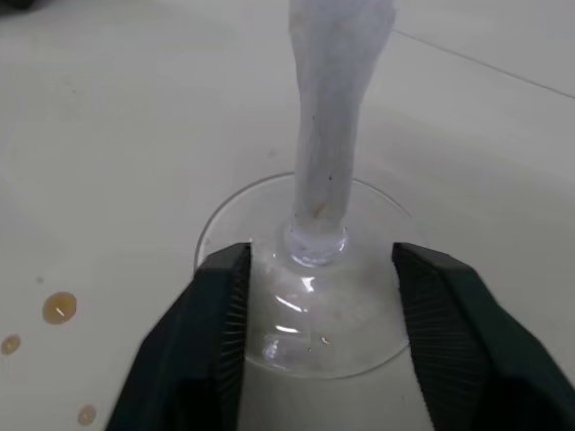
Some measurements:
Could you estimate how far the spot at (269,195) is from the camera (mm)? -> 130 mm
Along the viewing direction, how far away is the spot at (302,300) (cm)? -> 11 cm
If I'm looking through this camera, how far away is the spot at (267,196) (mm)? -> 130 mm
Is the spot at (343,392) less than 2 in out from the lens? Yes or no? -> no
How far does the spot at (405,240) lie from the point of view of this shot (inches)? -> 5 in
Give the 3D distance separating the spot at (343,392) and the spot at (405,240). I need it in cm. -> 5 cm
